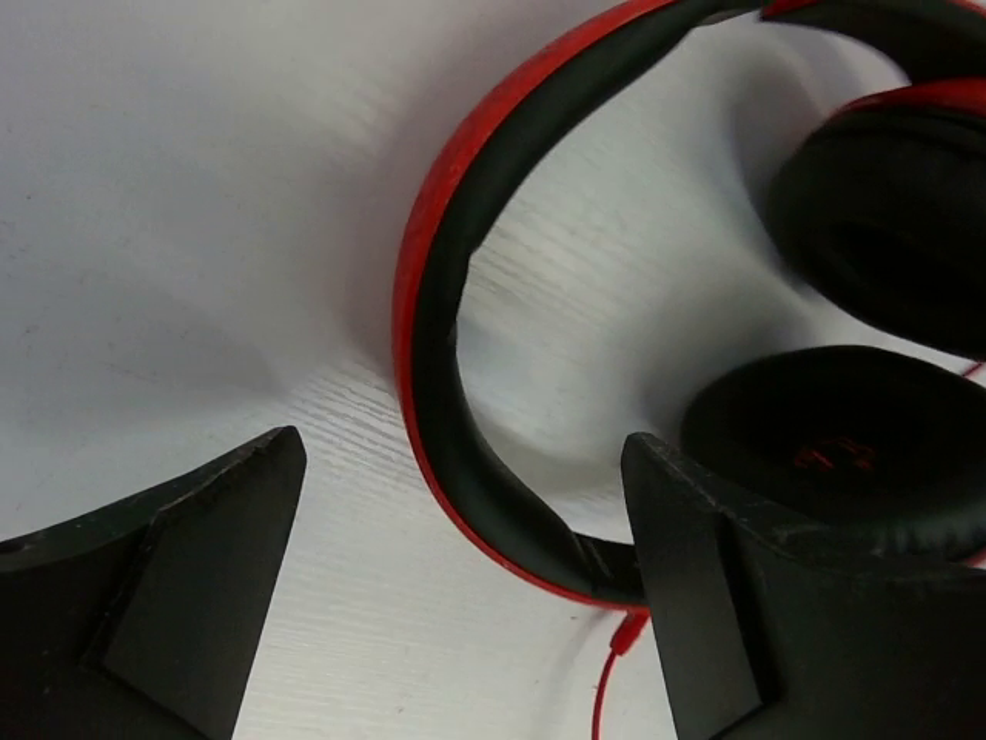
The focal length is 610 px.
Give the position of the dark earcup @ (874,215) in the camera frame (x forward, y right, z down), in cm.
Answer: [15.1, 9.9, -4.0]
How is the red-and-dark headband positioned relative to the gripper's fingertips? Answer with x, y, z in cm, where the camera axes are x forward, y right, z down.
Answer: [-0.9, 11.2, -9.5]
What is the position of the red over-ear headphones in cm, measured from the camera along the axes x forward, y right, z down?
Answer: [17.1, 11.0, 1.8]
